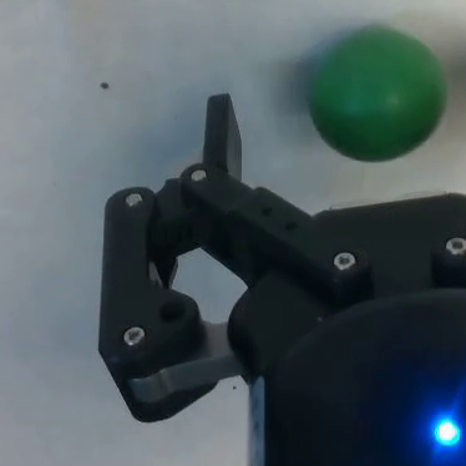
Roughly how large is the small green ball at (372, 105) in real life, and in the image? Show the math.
Real size ≈ 4.1 cm
Edges: (348, 156), (407, 37)
Size in pixels = √((407 - 348)² + (156 - 37)²) = 133 px
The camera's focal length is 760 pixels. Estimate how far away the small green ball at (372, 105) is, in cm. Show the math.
Distance from the camera = focal length × real size / size in pixels = 760 × 4.1 / 133 = 23.4 cm
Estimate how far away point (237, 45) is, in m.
0.26
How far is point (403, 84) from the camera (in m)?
0.23
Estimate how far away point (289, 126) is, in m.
0.28
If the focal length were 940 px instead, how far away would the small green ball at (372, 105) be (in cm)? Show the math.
Distance from the camera = focal length × real size / size in pixels = 940 × 4.1 / 133 = 29.0 cm
